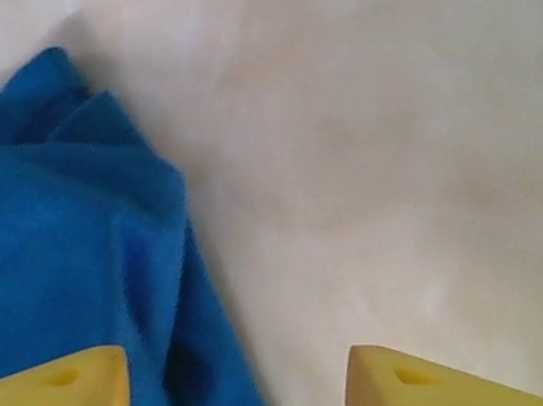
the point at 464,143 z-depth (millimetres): 113
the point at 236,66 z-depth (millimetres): 131
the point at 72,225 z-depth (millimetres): 127
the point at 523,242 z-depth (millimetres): 110
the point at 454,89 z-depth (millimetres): 112
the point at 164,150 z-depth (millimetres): 141
